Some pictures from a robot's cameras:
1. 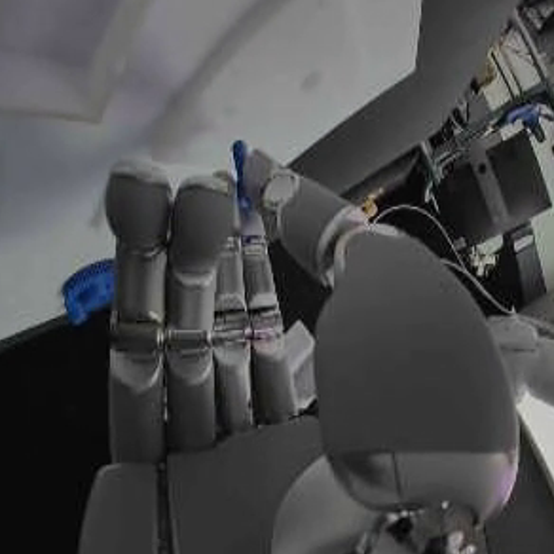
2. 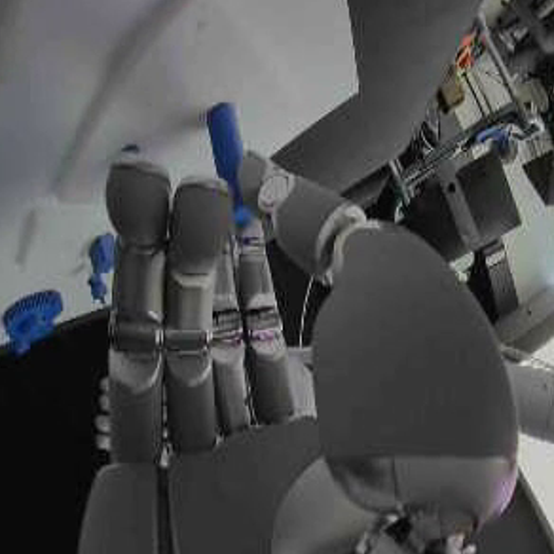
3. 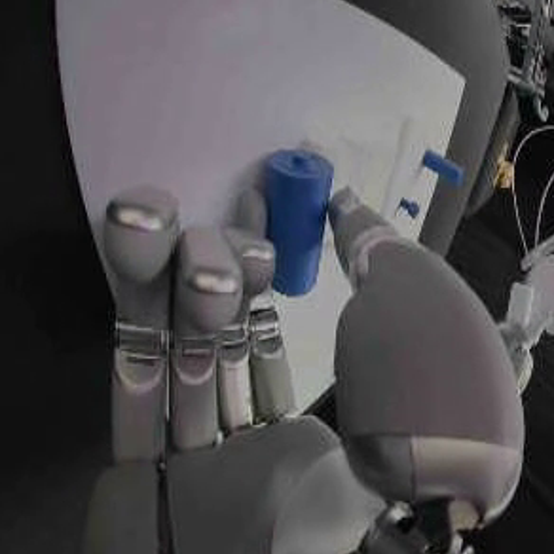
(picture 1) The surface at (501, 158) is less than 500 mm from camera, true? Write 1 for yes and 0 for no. 0
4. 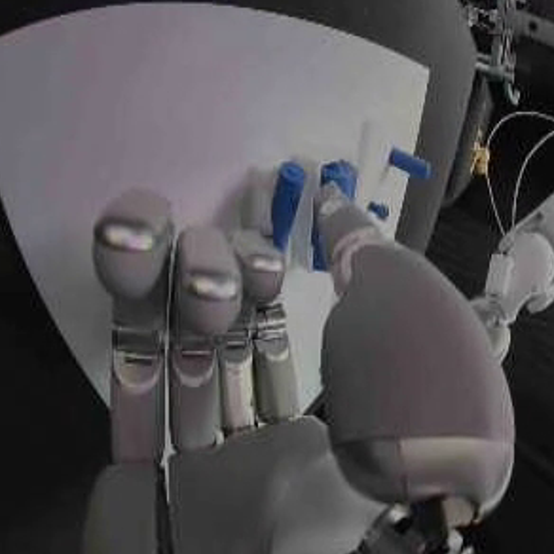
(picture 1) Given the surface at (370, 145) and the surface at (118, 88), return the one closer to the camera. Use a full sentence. Of the surface at (370, 145) and the surface at (118, 88), the one in front from the camera's view is the surface at (118, 88).
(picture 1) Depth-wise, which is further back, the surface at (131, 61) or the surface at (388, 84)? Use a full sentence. Between the surface at (131, 61) and the surface at (388, 84), the object deeper in the scene is the surface at (388, 84).
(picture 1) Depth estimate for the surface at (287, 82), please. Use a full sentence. Looking through the camera, the surface at (287, 82) is about 130 mm away.
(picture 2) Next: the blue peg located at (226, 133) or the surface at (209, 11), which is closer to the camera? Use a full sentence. Looking at the blue peg located at (226, 133) and the surface at (209, 11), what sits nearer the lens is the surface at (209, 11).
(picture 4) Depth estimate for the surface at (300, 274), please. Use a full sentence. The camera is separated from the surface at (300, 274) by 213 mm.
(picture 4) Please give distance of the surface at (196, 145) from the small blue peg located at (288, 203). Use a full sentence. A straight line from the surface at (196, 145) to the small blue peg located at (288, 203) would be 56 mm long.
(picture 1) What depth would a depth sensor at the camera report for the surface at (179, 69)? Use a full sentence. The depth of the surface at (179, 69) is 87 mm.
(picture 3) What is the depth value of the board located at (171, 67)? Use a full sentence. From where the picture was taken, the board located at (171, 67) is about 79 mm away.
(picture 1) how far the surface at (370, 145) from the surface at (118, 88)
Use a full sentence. Taking depth into account, the surface at (370, 145) and the surface at (118, 88) are 352 mm apart.
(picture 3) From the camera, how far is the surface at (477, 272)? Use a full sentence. The camera's distance to the surface at (477, 272) comes out to 1557 mm.
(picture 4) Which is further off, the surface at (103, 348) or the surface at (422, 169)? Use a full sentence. Between the surface at (422, 169) and the surface at (103, 348), the one that lies farther from the camera is the surface at (422, 169).
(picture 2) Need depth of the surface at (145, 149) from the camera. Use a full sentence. The distance from the camera to the surface at (145, 149) is 121 mm.
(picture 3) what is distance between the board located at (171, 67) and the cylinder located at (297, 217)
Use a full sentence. A string stretched from the board located at (171, 67) to the cylinder located at (297, 217) would measure 76 mm.
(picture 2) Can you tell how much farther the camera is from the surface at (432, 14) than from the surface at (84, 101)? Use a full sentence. The depth of the surface at (432, 14) exceeds that of the surface at (84, 101) by 45 mm.
